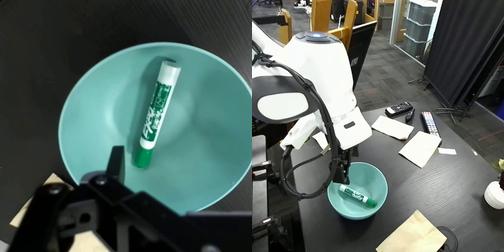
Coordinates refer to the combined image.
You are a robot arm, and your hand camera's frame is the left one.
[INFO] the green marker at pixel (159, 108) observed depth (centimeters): 23.8
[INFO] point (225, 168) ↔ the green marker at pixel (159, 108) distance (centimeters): 8.6
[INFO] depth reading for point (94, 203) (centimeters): 11.1
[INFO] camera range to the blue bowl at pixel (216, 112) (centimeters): 24.9
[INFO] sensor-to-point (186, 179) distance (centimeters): 27.0
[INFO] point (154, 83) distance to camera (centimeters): 25.4
